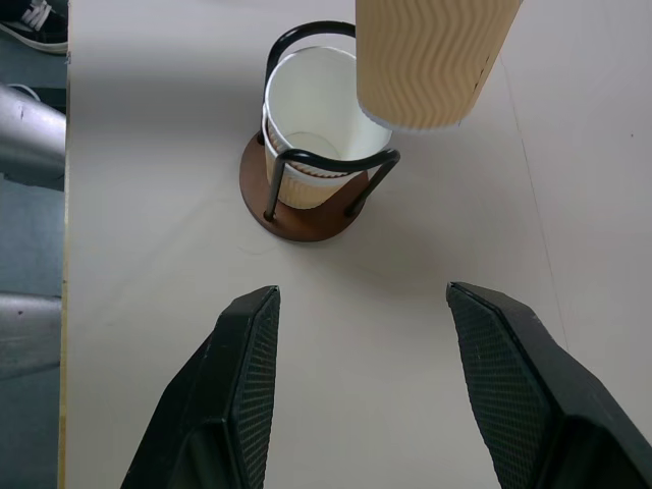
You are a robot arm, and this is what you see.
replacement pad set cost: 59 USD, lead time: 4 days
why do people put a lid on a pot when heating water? It traps heat and steam, so the water boils faster.
In three-dimensional space, how far apart are the raised paper cup at 436,61 and the cup holder at 305,205, in centimetres? Round it. 16 cm.
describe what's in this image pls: Two black gripper fingers point over a white table, where a paper cup sits in a holder with a wooden base and dark metal rails while another ribbed tan cup hangs in view at the top.
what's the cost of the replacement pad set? 59 USD
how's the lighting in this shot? Somewhat dim, with soft shadows
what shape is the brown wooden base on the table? Round, like a disc
